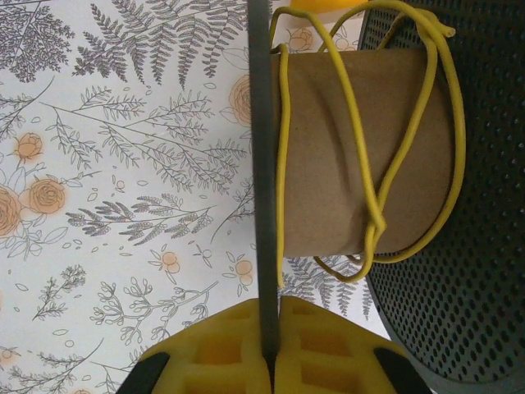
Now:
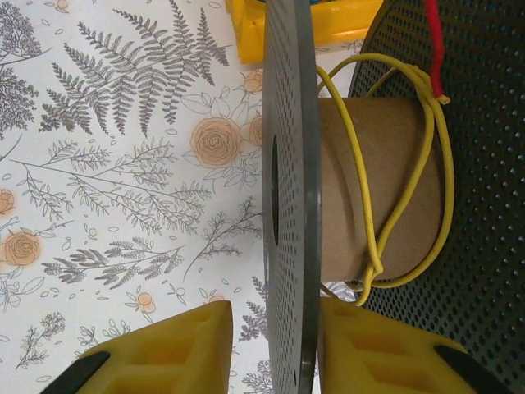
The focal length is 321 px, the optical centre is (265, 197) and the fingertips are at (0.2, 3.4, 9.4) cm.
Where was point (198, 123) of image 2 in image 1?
[238, 79]
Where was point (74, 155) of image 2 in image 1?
[107, 103]
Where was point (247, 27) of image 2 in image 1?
out of view
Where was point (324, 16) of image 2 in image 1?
out of view
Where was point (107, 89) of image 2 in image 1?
[146, 35]
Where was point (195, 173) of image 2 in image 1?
[232, 131]
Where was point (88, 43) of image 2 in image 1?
out of view
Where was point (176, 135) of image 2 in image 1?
[215, 89]
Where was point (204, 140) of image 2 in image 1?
[244, 97]
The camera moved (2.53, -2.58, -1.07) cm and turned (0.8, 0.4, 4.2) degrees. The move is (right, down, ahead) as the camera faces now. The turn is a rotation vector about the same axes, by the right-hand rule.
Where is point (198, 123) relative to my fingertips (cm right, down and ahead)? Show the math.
Match in image 1: (238, 79)
Lens distortion: small
With the camera's turn undone = (238, 79) rotated by (-0.8, -0.4, -4.2) degrees = (228, 86)
Shift in y = 86 − 123 = -37 px
Pixels from centre = 86 − 197 = -111 px
Depth = (focal length × move down − pixels from centre × move ahead) ÷ shift = (321 × (-2.58) − (-111) × (-1.07)) ÷ (-37) = (-828.18 − 118.77) ÷ (-37) = -946.95 ÷ (-37) = 25.6 cm
Right of the camera = (x − centre x) × depth ÷ focal length = (198 − 265) × 25.6 ÷ 321 = -5.3 cm
Down from the camera = (y − centre y) × depth ÷ focal length = (123 − 197) × 25.6 ÷ 321 = -5.9 cm
Offset = (right, down, depth) − fingertips = (-5.3, -5.9, 25.6) − (0.2, 3.4, 9.4) = (-5.5, -9.3, 16.2) cm
Is that point where the fingertips would close? no
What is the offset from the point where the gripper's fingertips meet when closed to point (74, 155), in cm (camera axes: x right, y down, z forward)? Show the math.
Match in image 1: (107, 103)
Lens distortion: small
With the camera's turn undone = (107, 103) rotated by (-0.8, -0.4, -4.2) degrees = (98, 119)
Shift in y = 119 − 155 = -36 px
Pixels from centre = 119 − 197 = -78 px
Depth = (focal length × move down − pixels from centre × move ahead) ÷ shift = (321 × (-2.58) − (-78) × (-1.07)) ÷ (-36) = (-828.18 − 83.46) ÷ (-36) = -911.64 ÷ (-36) = 25.3 cm
Right of the camera ≈ -15.3 cm
Down from the camera ≈ -3.4 cm
Offset = (right, down, depth) − fingertips = (-15.3, -3.4, 25.3) − (0.2, 3.4, 9.4) = (-15.5, -6.8, 15.9) cm
Is that point where the fingertips would close? no
